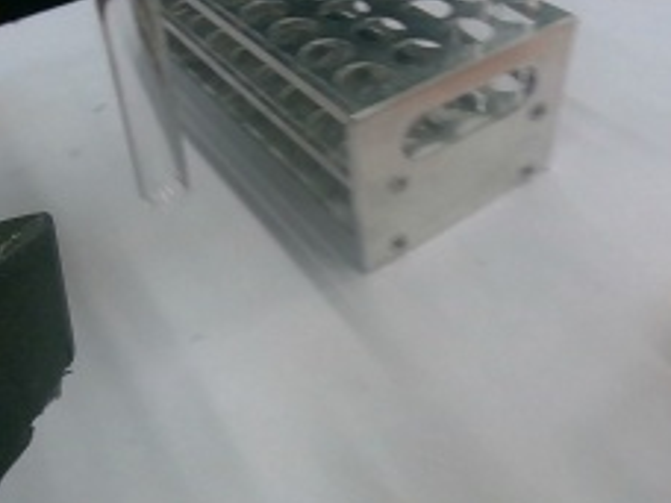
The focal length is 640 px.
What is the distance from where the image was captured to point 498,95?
24.5cm

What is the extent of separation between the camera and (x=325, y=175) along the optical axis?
0.253 meters

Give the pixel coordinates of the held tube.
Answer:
[139, 107]

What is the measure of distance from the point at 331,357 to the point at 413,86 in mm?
97

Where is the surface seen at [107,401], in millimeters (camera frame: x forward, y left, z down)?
(224, 79, 52)

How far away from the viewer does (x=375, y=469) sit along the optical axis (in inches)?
7.80

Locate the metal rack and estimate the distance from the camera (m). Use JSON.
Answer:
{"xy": [378, 75], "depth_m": 0.220}

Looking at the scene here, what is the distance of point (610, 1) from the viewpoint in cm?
38.5

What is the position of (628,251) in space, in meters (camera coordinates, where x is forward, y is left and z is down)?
(0.248, -0.114, 0.000)

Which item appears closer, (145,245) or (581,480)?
(581,480)

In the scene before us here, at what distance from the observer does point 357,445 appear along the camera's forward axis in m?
0.204

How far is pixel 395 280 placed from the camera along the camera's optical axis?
249 mm

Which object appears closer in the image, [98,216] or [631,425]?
[631,425]

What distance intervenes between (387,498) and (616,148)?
19.3cm

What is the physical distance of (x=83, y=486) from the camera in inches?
8.00

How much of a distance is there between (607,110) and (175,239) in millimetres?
216

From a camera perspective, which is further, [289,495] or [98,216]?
[98,216]

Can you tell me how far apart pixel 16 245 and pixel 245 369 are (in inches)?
6.49

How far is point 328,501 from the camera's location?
0.192 metres
